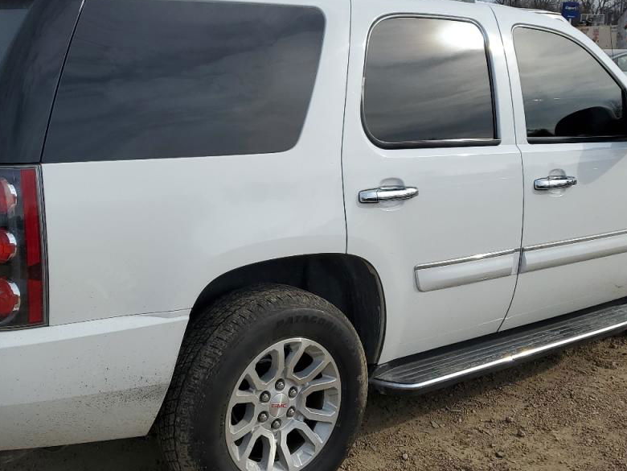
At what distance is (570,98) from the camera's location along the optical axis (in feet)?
12.8

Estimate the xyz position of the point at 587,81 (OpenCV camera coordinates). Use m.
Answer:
(1.37, -0.77, 4.01)

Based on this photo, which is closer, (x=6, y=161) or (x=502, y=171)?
(x=6, y=161)

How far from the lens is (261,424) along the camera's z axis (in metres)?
2.93

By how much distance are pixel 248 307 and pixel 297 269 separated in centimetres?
44

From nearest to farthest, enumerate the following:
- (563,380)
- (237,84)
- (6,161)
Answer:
1. (6,161)
2. (237,84)
3. (563,380)

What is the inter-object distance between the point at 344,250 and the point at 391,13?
40.3 inches

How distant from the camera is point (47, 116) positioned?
239 cm

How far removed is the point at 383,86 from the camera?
3.17 metres

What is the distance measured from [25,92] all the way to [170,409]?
115cm

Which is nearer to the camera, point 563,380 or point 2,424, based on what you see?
point 2,424

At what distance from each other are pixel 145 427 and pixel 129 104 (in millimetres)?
1082

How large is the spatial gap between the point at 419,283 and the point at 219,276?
929mm

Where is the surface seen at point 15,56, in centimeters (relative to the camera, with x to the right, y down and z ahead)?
(-92, -55, 241)

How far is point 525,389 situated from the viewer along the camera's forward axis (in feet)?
13.8

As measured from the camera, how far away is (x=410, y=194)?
10.3 feet

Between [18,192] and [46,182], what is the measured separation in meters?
0.08

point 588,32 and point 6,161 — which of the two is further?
point 588,32

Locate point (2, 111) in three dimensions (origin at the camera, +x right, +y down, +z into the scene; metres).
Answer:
(-0.94, -0.37, 2.35)

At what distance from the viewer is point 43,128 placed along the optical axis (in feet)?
7.79

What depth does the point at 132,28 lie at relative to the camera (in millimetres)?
2574

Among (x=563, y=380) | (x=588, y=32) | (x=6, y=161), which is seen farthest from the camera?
(x=588, y=32)

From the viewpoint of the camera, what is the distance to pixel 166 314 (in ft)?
8.52
